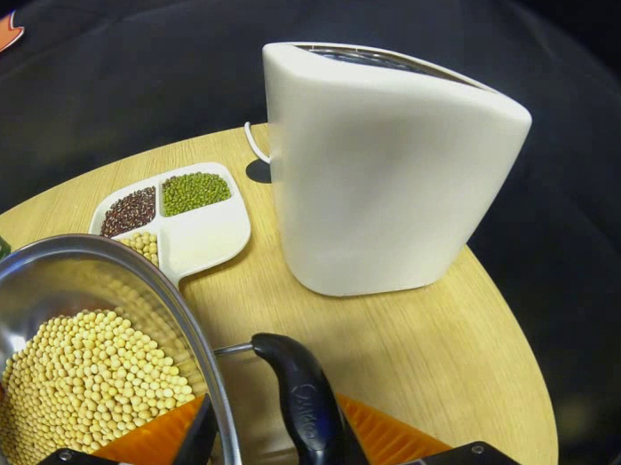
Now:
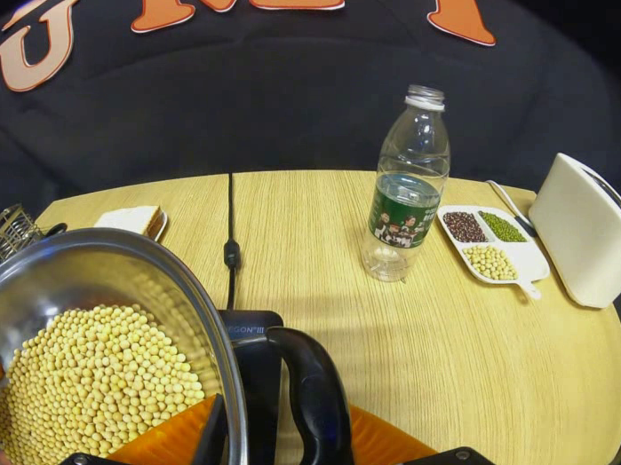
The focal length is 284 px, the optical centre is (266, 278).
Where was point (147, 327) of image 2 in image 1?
[132, 331]
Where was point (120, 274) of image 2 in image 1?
[95, 280]
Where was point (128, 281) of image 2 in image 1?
[104, 287]
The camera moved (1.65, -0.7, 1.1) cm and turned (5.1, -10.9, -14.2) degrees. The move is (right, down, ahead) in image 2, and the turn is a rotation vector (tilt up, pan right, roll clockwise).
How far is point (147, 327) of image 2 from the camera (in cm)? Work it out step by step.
Same point in image 1: (132, 331)
Lens distortion: too large to triangulate
Depth by eye ≈ 19.5 cm
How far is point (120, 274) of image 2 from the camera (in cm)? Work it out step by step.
Same point in image 1: (95, 280)
Lens distortion: too large to triangulate
Depth by eye ≈ 18.6 cm
